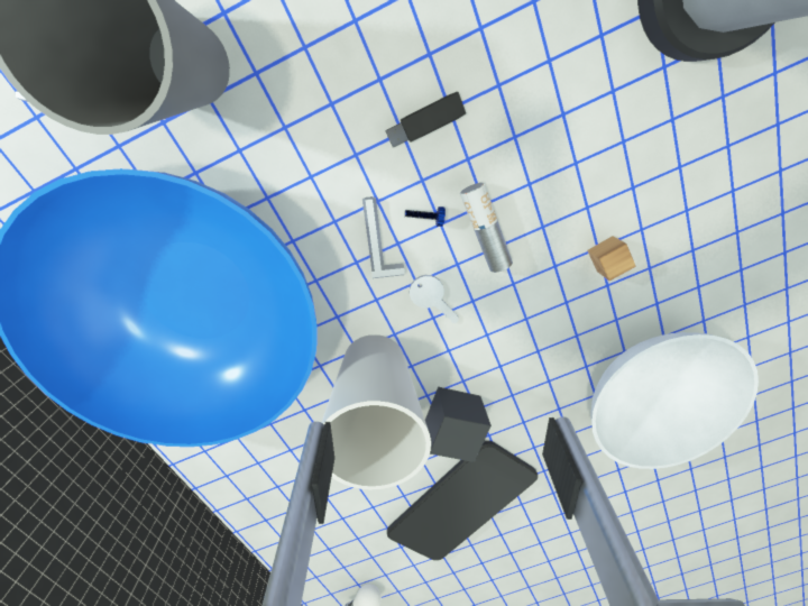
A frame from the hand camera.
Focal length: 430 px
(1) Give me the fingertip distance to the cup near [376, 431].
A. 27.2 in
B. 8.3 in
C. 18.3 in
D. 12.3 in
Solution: B. 8.3 in
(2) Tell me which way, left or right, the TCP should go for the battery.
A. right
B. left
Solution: A. right
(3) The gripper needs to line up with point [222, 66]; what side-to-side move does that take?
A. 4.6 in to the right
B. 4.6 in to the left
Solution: B. 4.6 in to the left
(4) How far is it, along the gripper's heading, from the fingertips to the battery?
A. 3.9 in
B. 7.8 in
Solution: B. 7.8 in
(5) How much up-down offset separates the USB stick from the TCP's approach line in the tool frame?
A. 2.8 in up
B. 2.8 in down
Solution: A. 2.8 in up
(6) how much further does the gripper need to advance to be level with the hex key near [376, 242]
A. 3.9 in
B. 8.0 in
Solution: B. 8.0 in
